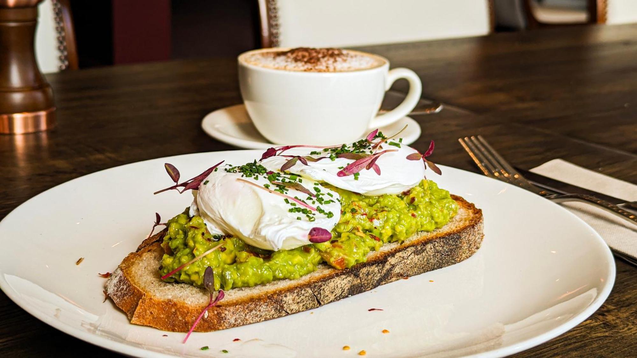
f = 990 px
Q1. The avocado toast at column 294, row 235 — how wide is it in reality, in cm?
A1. 7.3 centimetres

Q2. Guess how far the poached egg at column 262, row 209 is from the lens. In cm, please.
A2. 42.8 centimetres

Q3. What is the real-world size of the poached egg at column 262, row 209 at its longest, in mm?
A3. 64 millimetres

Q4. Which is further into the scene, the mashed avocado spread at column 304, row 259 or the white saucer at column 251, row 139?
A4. The white saucer

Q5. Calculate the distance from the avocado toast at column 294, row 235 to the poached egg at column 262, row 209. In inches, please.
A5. 0.8 inches

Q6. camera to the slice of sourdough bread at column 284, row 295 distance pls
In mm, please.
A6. 428 millimetres

